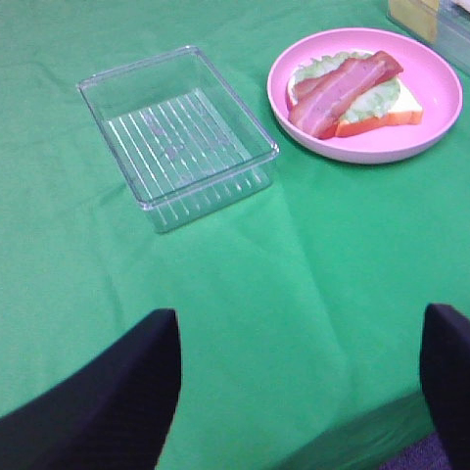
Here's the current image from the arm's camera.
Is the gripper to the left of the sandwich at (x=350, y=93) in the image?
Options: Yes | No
Yes
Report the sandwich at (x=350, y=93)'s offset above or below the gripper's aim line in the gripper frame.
9 mm up
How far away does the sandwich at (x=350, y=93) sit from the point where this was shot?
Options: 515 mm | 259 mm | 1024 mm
515 mm
